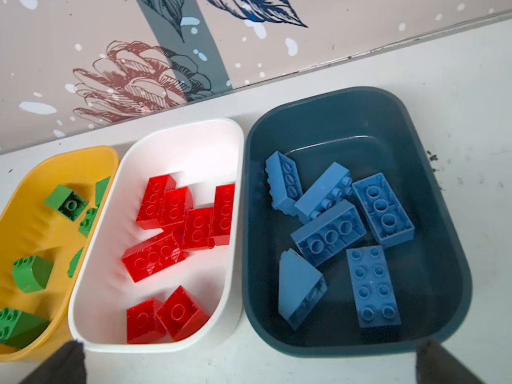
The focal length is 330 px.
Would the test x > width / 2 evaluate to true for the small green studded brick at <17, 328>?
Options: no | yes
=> no
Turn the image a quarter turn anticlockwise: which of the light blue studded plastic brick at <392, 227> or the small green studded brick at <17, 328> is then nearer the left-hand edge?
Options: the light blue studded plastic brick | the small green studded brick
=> the light blue studded plastic brick
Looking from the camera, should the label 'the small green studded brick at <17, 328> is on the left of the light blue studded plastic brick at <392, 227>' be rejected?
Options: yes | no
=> no
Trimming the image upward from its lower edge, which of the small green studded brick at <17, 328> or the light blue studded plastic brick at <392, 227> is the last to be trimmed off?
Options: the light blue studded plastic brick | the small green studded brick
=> the light blue studded plastic brick
